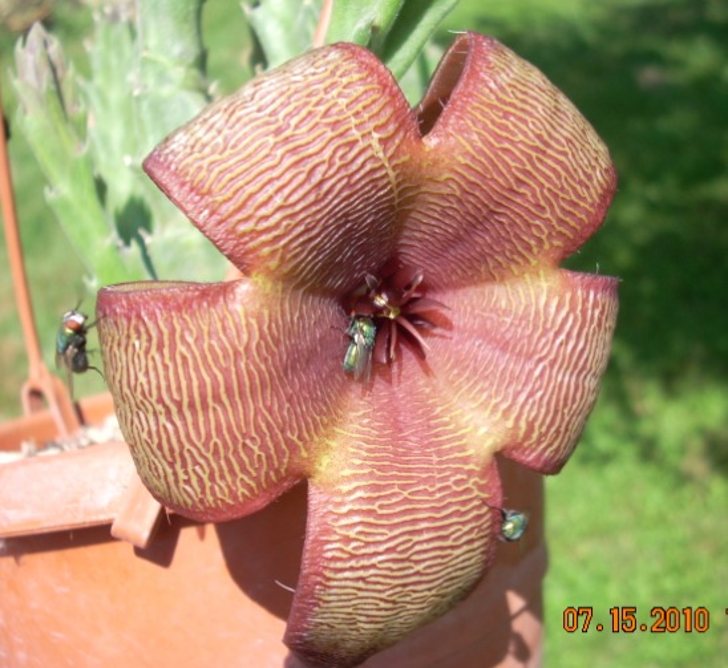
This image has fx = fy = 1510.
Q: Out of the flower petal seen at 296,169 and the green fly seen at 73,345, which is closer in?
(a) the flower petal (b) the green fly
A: a
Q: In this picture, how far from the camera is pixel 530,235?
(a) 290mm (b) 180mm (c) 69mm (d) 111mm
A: b
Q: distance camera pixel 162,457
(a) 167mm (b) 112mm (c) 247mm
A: a
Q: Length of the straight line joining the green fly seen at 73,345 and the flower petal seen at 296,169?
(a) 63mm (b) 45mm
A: a
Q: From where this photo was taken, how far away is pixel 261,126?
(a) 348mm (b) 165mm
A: b
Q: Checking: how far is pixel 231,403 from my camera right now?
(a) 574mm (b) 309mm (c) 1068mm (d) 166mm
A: d
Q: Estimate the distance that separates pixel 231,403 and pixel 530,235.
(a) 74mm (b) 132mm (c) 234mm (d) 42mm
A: d
